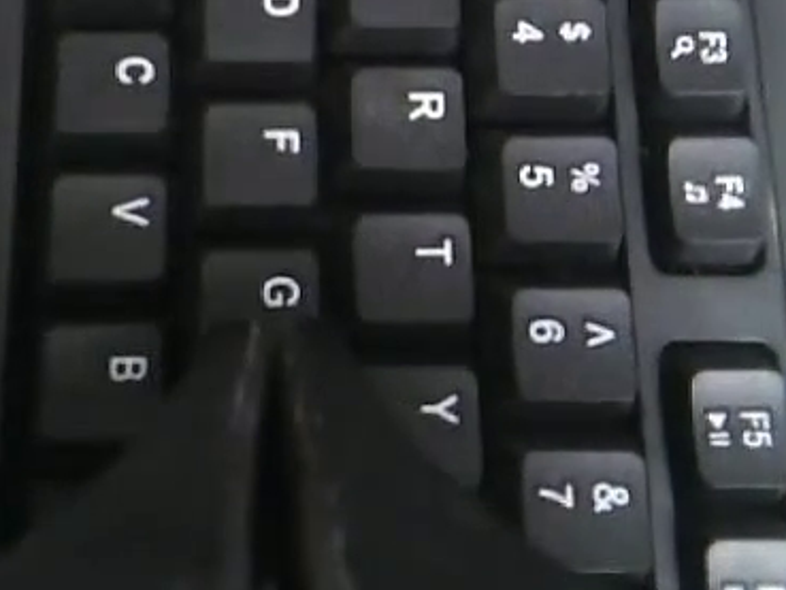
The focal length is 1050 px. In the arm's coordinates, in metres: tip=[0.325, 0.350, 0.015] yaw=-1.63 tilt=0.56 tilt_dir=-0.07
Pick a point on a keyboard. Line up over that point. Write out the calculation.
Keyboard: at (384, 13)
Going straight down, the gripper lands at: (270, 448)
Error right in the picture ≈ 0.015 m
Error up in the picture ≈ 0.055 m
Picture right, in the arm's axes = (cos(yaw), sin(yaw)) = (cos(-1.63), sin(-1.63)) = (-0.059, -0.998)
Picture up, in the arm's axes = (-sin(yaw), cos(yaw)) = (0.998, -0.059)
Move = error right × picture right + error up × picture up = 0.015 × (-0.059, -0.998) + 0.055 × (0.998, -0.059) = (0.054, -0.018) m
New position = tip + move = (0.325, 0.350) + (0.054, -0.018) = (0.379, 0.332) m
Length of the move = √(0.054² + (-0.018)²) = 0.057 m
Lined up before moving (within 0.02 m)? 0.057 ≥ 0.02, so no
